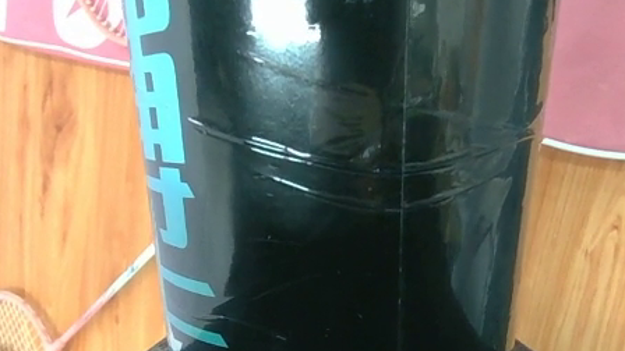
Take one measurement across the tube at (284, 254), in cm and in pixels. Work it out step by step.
Actual size: about 5.6 cm
Opposite edges: (158, 254), (516, 254)
Apparent size = 516 - 158 = 358 px
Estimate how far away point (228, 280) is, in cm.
8.8
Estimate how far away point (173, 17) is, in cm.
7.7
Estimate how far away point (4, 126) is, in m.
0.58
